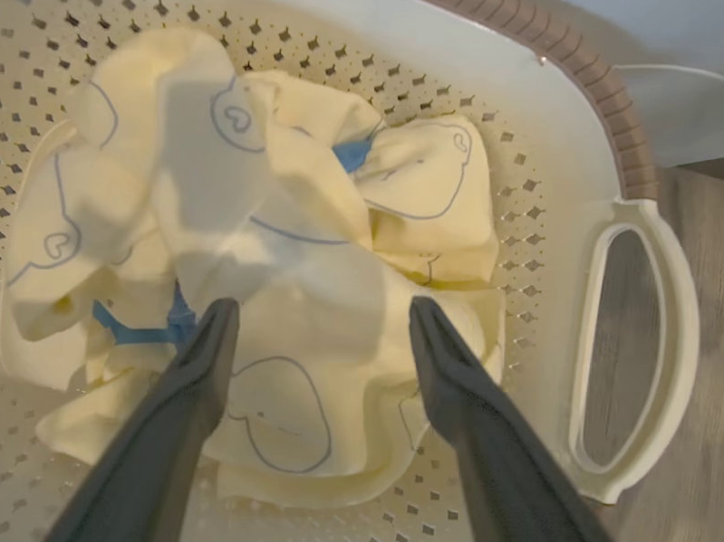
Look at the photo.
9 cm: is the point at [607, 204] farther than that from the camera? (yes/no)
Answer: Yes.
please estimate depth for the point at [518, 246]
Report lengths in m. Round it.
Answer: Maybe 0.19 m.
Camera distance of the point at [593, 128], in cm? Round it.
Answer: It's roughly 16 cm from the lens.
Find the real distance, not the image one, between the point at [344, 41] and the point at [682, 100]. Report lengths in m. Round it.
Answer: About 0.17 m apart.
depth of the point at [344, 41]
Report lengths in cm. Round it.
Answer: About 18 cm.
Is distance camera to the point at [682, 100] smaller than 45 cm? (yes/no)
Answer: Yes.
